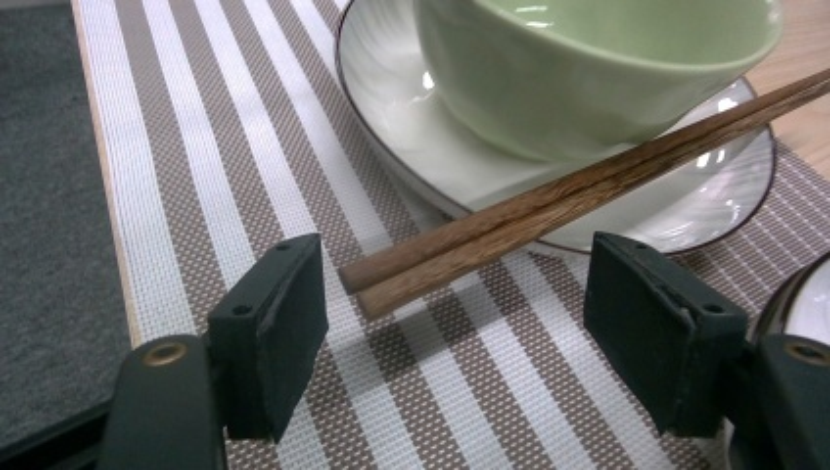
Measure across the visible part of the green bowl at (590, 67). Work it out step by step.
Physical size ≈ 9.0 cm
Edges: (435, 80), (737, 80)
Size in pixels = 737 - 435 = 302 px
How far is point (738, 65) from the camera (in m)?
0.113
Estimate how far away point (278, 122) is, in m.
0.177
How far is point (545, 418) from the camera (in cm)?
12.9
